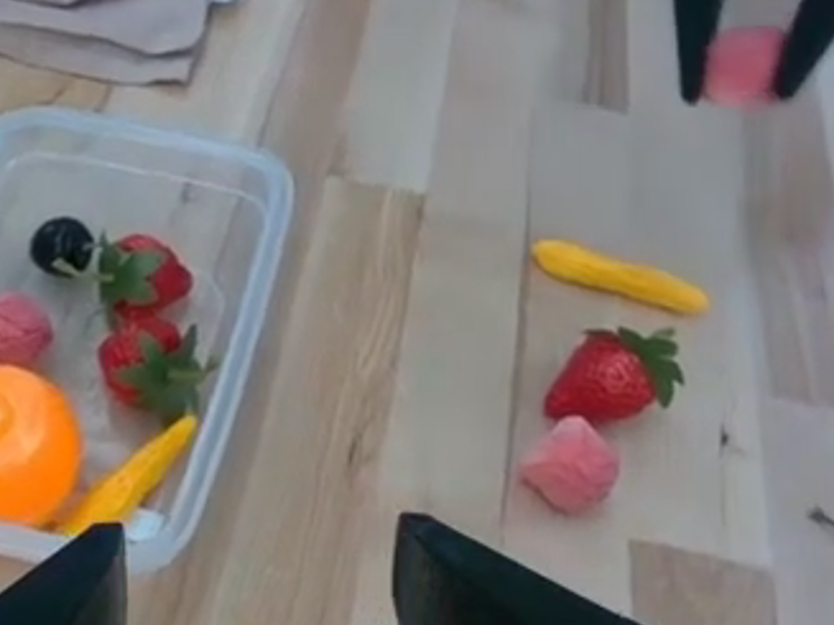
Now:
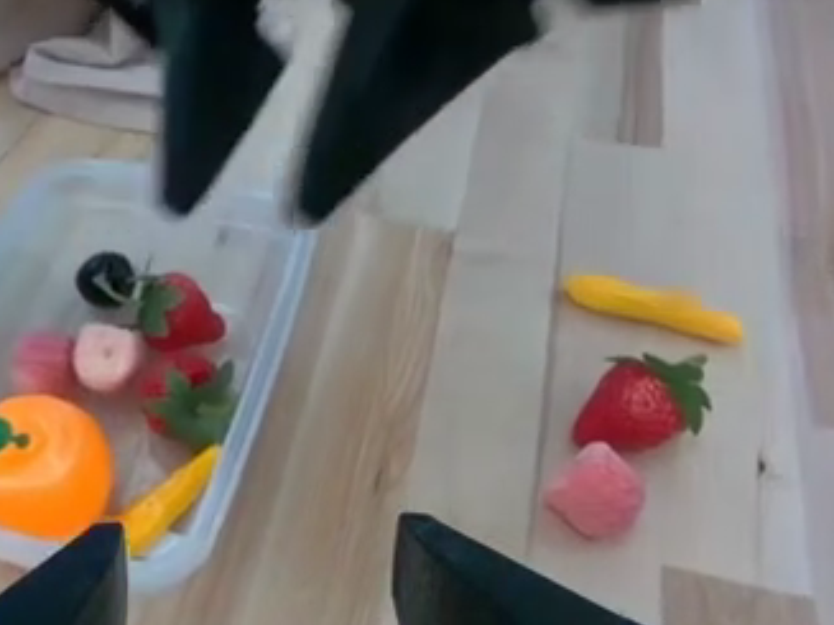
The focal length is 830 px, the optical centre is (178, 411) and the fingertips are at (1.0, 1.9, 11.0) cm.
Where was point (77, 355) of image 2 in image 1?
[40, 322]
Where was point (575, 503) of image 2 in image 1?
[551, 478]
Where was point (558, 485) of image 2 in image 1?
[534, 460]
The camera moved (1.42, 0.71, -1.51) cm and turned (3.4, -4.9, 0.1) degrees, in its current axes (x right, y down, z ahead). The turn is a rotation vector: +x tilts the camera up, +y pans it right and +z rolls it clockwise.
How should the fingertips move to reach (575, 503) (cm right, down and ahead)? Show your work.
Same point in image 1: (551, 478)
Lens distortion: small
Without the rotation = (551, 478) rotated by (-3.4, 4.9, -0.1) degrees = (643, 531)
Parallax in x = 643 − 575 = 68 px
Pixels from centre = 643 − 178 = 465 px
Depth = (focal length × move right − pixels from centre × move ahead) / parallax = (830 × 1.42 − 465 × (-1.51)) / 68 = (1178.6 − (-702.15)) / 68 = 1880.75 / 68 = 27.7 cm
Right of the camera = (x − centre x) × depth / focal length = (575 − 178) × 27.7 / 830 = 13.2 cm
Down from the camera = (y − centre y) × depth / focal length = (503 − 411) × 27.7 / 830 = 3.1 cm
Offset = (right, down, depth) − fingertips = (13.2, 3.1, 27.7) − (1.0, 1.9, 11.0) = (12.2, 1.2, 16.7) cm
Would the fingertips close on that exact spot? no
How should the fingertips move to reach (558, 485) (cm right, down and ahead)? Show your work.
Same point in image 1: (534, 460)
Lens distortion: small
Without the rotation = (534, 460) rotated by (-3.4, 4.9, -0.1) degrees = (624, 512)
Parallax in x = 624 − 558 = 66 px
Pixels from centre = 624 − 178 = 446 px
Depth = (focal length × move right − pixels from centre × move ahead) / parallax = (830 × 1.42 − 446 × (-1.51)) / 66 = (1178.6 − (-673.46)) / 66 = 1852.06 / 66 = 28.1 cm
Right of the camera = (x − centre x) × depth / focal length = (558 − 178) × 28.1 / 830 = 12.9 cm
Down from the camera = (y − centre y) × depth / focal length = (485 − 411) × 28.1 / 830 = 2.5 cm
Offset = (right, down, depth) − fingertips = (12.9, 2.5, 28.1) − (1.0, 1.9, 11.0) = (11.9, 0.6, 17.1) cm
Would the fingertips close on that exact spot? no
